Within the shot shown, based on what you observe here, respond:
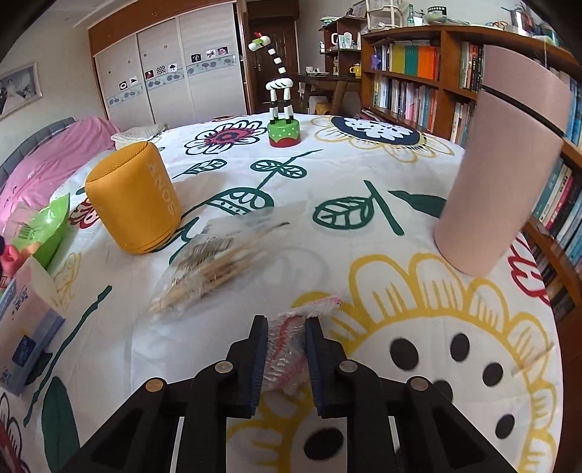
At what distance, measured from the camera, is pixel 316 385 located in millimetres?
70

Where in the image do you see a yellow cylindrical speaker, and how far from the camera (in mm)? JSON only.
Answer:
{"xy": [133, 196], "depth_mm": 140}

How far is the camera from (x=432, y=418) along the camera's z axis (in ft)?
0.14

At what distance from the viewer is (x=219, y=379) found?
65 millimetres

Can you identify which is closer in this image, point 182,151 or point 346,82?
point 182,151

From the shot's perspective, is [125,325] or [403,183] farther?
[403,183]

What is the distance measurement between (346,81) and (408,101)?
0.54m

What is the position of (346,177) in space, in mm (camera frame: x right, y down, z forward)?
(58, -63, 236)

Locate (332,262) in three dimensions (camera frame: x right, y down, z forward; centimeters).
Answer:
(2.8, 1.7, 15.7)

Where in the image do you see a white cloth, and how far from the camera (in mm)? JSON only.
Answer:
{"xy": [324, 176], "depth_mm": 240}

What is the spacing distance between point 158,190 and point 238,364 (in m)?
0.14

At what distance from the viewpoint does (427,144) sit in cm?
31.9

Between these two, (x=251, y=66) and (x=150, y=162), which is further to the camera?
(x=251, y=66)

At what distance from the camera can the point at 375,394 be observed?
5.7 cm

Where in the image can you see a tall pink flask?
(503, 176)

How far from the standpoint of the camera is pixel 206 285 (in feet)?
0.43

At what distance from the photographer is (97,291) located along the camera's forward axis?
0.15 metres

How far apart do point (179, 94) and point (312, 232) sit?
12.106 ft

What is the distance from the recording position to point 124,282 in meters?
0.15

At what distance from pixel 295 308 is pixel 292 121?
10.30 inches
